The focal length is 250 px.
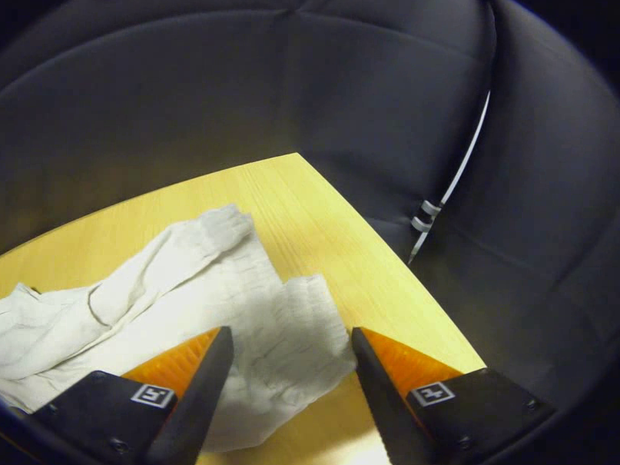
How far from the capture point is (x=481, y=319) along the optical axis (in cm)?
33.3

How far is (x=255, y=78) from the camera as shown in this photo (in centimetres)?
20.6

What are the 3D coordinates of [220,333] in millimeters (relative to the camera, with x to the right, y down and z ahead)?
(-50, 67, 124)

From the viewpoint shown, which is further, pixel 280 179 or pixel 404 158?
pixel 404 158

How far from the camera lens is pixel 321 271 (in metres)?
0.187

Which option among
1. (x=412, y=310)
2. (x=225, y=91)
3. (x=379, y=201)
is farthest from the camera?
(x=379, y=201)

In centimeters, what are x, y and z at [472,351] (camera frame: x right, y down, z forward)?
(11.9, 9.6, 12.8)

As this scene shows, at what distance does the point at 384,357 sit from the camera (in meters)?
0.104

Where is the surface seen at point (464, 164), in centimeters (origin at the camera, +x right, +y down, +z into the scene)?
(23.3, -11.2, 30.3)

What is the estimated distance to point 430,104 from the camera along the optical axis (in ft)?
0.864

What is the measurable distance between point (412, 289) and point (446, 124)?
0.910 ft

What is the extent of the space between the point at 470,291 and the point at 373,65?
0.405 meters

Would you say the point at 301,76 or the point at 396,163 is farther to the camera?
the point at 396,163

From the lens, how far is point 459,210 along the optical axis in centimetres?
33.5

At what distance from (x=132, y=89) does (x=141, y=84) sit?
0.036 feet

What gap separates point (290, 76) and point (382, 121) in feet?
0.455

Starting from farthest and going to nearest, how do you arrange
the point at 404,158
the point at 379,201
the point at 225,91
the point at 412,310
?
the point at 379,201 → the point at 404,158 → the point at 225,91 → the point at 412,310

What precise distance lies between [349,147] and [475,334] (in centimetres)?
43.0

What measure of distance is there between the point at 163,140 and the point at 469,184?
40.9 centimetres

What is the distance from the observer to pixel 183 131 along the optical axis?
224mm

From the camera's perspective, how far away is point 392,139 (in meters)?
0.311

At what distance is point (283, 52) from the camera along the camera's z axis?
189 millimetres
